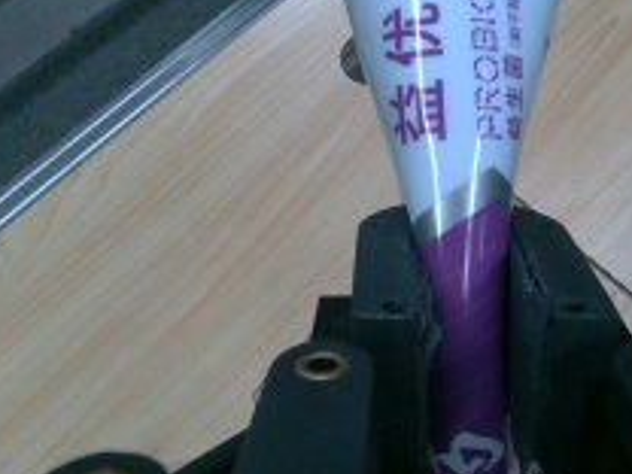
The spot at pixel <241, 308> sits 346 mm from the camera.
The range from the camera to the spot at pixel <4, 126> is 1263 mm.
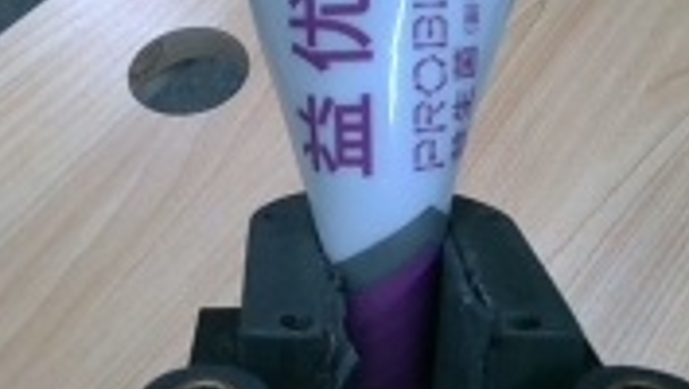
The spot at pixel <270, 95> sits 327 mm from the camera.
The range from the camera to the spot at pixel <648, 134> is 310 mm.
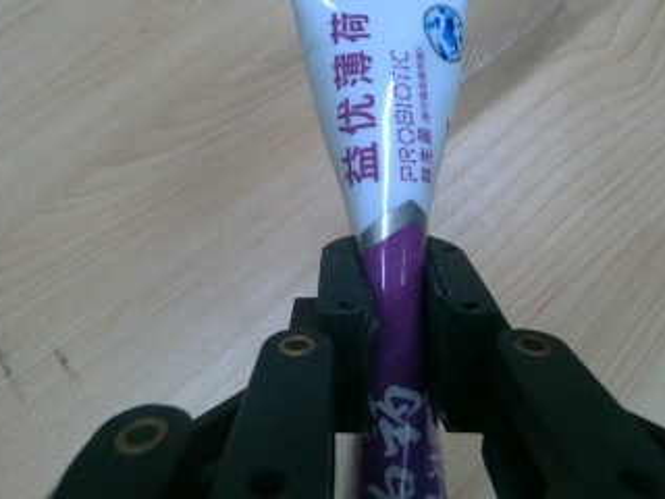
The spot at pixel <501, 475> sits 71 mm from the camera.
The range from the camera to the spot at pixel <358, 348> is 77 mm.
